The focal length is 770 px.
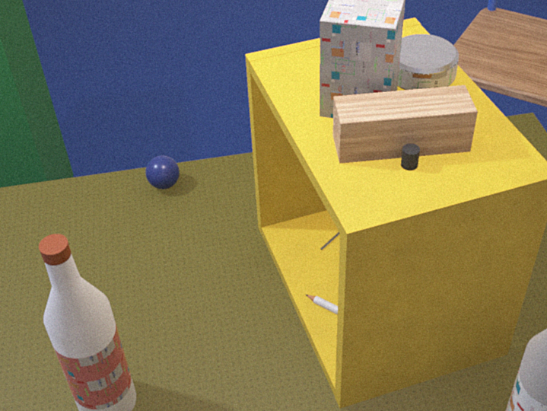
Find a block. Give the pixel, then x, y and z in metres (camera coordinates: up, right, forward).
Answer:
[403,123], at (0.086, 0.137, 0.809)

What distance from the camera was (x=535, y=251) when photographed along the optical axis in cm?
89.3

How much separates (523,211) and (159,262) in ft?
1.886

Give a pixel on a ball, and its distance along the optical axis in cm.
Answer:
[162,172], 126.4 cm

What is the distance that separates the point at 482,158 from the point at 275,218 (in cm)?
43.5

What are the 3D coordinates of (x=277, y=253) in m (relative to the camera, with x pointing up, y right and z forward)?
(-0.073, 0.006, 1.163)

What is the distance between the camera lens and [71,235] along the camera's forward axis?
1.232 meters

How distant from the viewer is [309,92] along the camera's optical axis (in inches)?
36.90

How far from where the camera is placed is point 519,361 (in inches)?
40.50

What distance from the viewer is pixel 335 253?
1159mm

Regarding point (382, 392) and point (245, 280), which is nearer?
point (382, 392)

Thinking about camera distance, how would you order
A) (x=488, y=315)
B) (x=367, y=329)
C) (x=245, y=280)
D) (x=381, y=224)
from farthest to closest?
(x=245, y=280)
(x=488, y=315)
(x=367, y=329)
(x=381, y=224)

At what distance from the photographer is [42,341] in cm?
108.3

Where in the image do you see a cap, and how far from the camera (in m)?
[410, 157], 0.813 m

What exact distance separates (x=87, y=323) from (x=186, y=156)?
1.914m

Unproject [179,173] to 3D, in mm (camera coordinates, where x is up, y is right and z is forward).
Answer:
(53, -159, 1290)

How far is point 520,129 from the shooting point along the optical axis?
54.45 inches

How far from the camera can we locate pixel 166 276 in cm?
116.2

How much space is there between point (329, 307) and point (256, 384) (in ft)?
0.490

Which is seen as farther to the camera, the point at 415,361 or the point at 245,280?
the point at 245,280

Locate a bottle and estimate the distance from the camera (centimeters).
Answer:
[85,339], 85.9 centimeters
